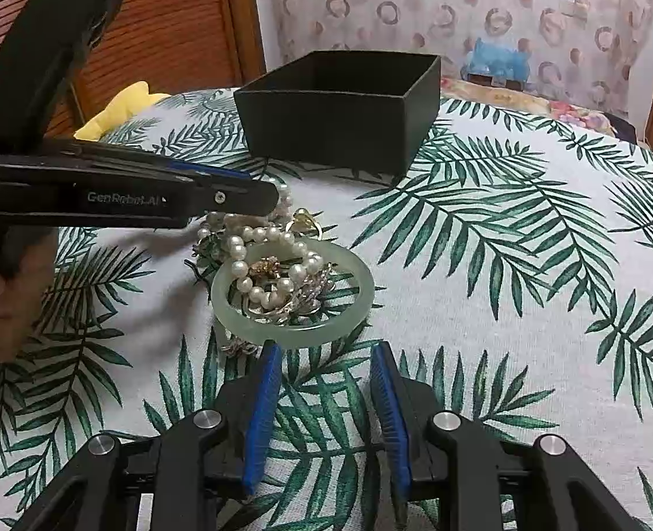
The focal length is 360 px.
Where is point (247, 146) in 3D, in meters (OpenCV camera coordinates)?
(-0.062, -0.094, 0.268)

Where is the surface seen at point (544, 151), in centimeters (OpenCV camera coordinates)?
(17.8, -9.3, 24.1)

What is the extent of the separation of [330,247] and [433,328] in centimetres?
6.4

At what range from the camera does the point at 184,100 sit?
17.34 inches

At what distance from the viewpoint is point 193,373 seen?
5.63 inches

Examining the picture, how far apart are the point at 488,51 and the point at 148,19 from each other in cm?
168.2

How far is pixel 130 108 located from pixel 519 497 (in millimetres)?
829

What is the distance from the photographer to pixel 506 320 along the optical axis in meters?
0.14

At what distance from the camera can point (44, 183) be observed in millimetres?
82

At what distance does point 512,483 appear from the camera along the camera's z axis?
62mm

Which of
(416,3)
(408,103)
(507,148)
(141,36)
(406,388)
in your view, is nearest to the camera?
(406,388)

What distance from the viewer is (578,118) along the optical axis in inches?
38.81

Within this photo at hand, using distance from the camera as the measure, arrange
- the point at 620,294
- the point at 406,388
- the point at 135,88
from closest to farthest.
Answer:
the point at 406,388 → the point at 620,294 → the point at 135,88

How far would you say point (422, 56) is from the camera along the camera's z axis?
26.5 centimetres

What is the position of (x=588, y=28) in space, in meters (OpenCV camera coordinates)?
(1.383, -1.252, 1.171)

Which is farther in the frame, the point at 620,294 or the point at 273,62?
the point at 273,62

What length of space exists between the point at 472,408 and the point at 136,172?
0.15 metres

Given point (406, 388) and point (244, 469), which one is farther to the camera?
point (406, 388)

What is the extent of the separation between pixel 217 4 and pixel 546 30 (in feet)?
5.39

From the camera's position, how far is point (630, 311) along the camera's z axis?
0.431 feet

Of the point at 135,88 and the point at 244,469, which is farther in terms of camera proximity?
the point at 135,88

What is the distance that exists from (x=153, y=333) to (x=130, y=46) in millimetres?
1091

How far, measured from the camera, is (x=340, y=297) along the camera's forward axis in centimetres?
16.4
